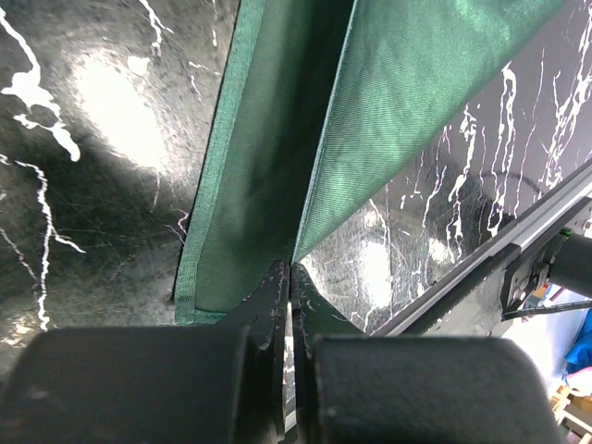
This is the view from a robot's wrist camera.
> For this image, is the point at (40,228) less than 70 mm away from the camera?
No.
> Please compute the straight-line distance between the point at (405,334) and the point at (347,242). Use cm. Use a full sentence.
The real-world distance between the point at (405,334) and the point at (347,242) is approximately 13.1 cm.
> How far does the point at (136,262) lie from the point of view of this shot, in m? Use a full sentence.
The depth of the point at (136,262) is 0.134 m.
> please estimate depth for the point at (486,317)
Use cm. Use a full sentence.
The estimated depth of the point at (486,317) from the camera is 36.8 cm.
